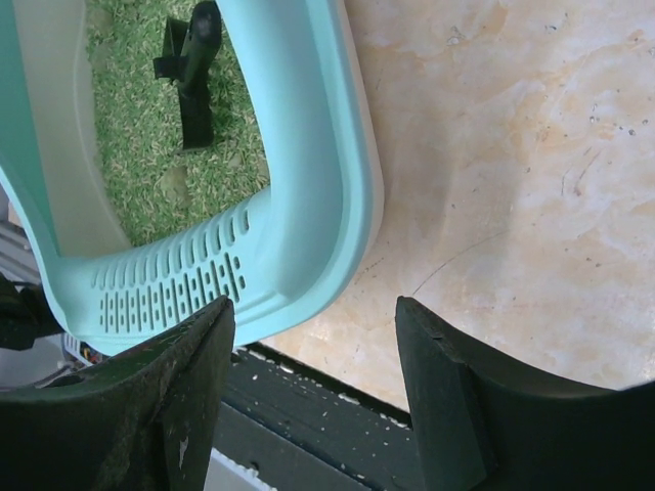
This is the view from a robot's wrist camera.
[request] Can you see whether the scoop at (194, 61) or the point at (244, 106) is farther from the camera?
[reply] The point at (244, 106).
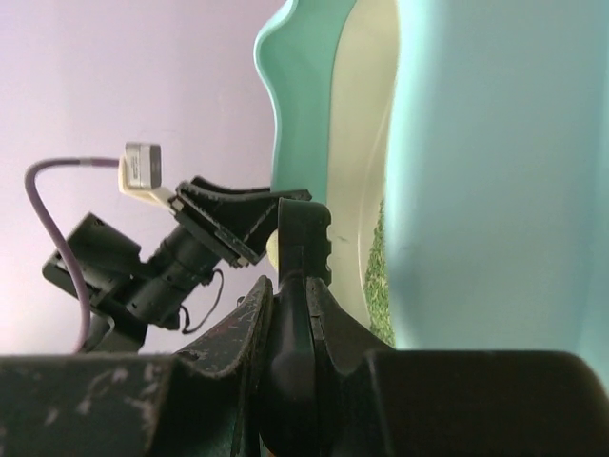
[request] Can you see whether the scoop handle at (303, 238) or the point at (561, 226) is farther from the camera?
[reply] The scoop handle at (303, 238).
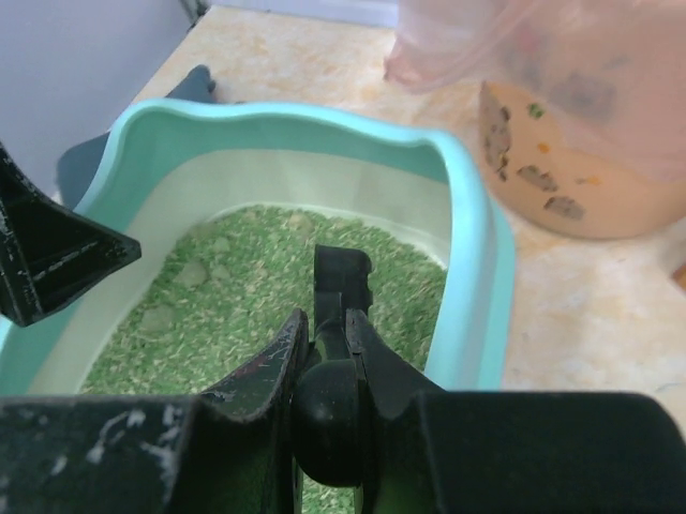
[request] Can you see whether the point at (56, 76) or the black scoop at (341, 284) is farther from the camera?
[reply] The point at (56, 76).
